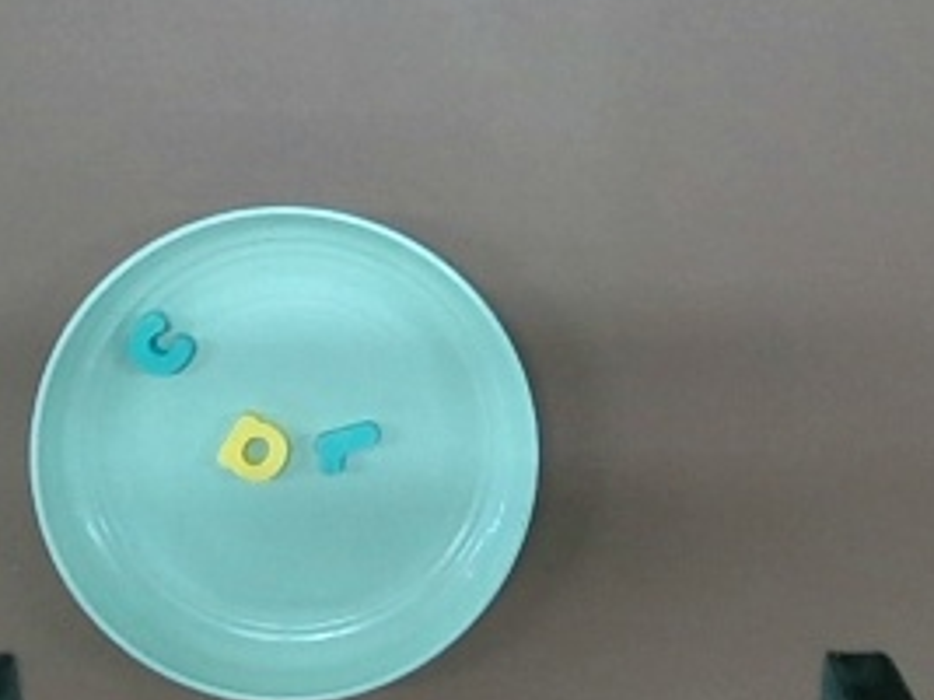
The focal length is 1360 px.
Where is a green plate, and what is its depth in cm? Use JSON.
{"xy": [316, 575], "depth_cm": 55.4}
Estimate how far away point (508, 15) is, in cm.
55.4
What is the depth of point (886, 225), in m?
0.565
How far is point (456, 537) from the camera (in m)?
0.552
